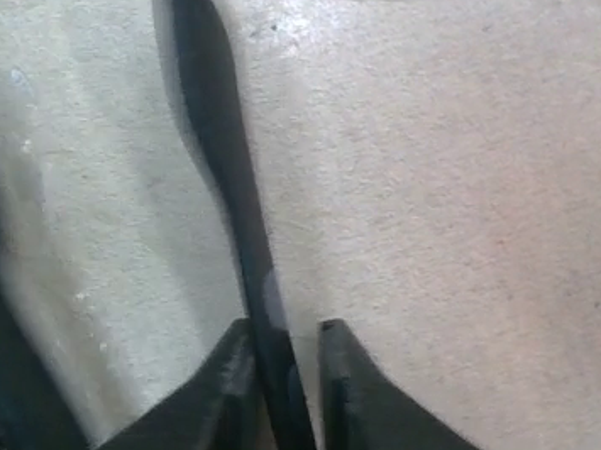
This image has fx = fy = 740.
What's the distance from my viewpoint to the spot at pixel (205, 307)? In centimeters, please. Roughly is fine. Depth: 15 cm.
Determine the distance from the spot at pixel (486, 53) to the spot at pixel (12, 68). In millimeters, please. About 97 mm apart.
